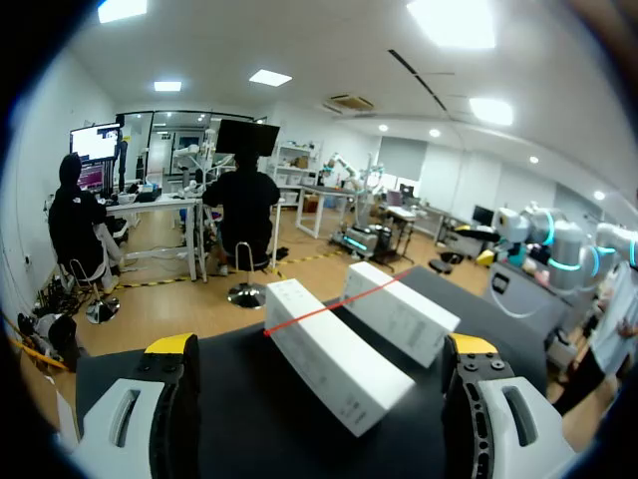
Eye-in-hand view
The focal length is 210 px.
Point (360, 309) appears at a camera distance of 1.6 feet.
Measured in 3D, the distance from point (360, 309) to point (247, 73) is 12.6 feet.
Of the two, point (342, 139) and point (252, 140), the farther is point (342, 139).
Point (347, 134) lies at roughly 17.1 feet from the camera.
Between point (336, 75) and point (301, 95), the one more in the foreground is point (336, 75).
